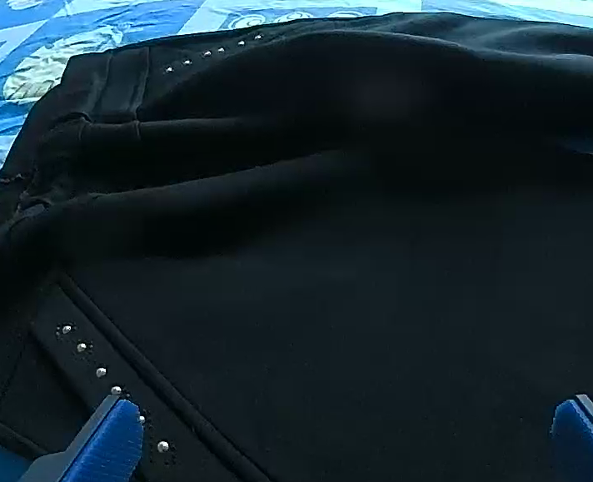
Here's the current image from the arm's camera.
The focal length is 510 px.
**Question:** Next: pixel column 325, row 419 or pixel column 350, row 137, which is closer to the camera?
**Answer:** Pixel column 325, row 419

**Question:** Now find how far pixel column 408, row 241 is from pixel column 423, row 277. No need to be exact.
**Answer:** Approximately 1 in

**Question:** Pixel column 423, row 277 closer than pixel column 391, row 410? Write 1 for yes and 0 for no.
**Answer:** 0

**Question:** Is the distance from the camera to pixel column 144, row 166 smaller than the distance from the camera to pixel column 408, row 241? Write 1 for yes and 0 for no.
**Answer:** 0

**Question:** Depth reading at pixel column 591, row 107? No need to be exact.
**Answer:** Approximately 11 in

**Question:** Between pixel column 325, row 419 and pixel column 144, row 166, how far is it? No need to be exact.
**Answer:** Approximately 7 in

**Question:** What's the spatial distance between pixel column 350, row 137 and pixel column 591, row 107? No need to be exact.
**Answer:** Approximately 6 in

